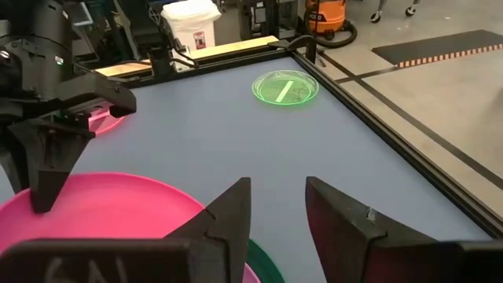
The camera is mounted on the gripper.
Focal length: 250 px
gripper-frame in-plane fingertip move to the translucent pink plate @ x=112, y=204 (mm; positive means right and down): (-150, 91)
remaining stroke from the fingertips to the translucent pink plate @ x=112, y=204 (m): 0.117
